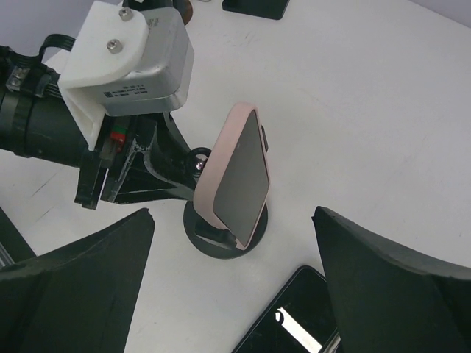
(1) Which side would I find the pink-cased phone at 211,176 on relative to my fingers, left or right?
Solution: Left.
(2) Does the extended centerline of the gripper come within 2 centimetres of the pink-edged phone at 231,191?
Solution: No.
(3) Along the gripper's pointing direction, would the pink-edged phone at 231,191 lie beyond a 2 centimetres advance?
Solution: Yes.
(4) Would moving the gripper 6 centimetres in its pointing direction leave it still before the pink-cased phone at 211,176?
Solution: No.
